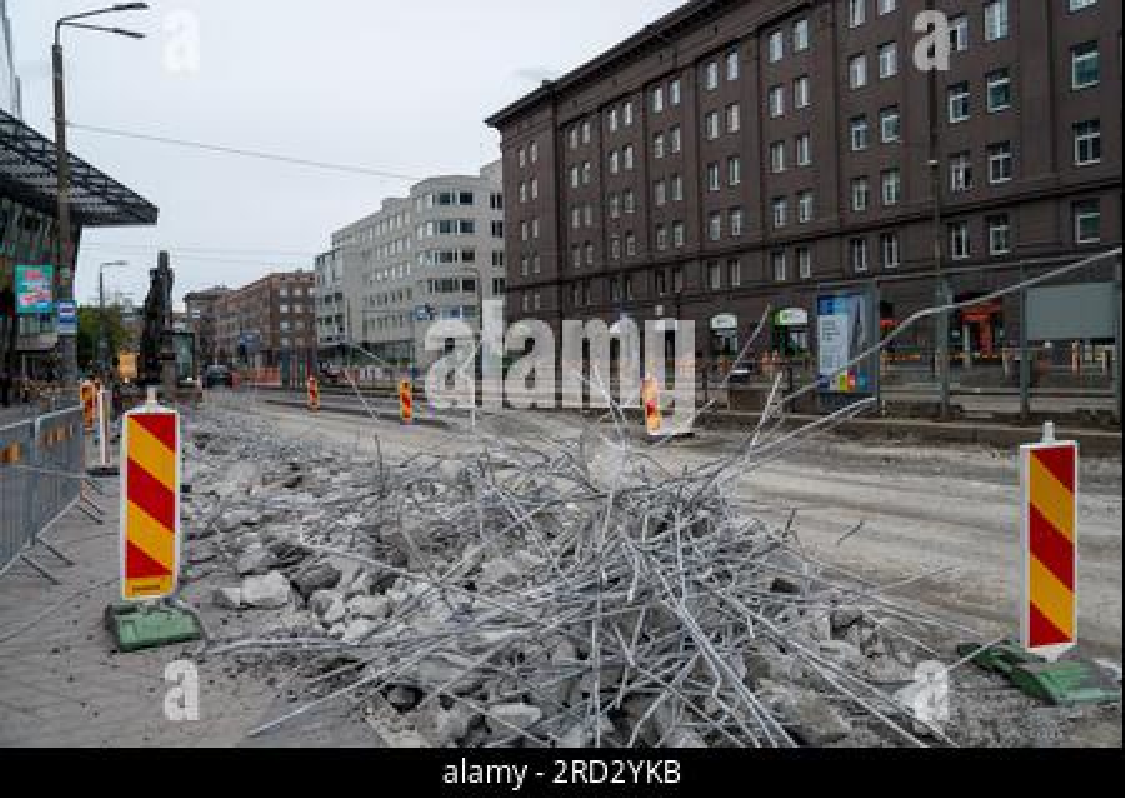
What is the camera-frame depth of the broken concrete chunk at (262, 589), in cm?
600.8
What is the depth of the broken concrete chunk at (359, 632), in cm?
492.4
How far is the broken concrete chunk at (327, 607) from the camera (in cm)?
545.7
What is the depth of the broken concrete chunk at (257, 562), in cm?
682.8
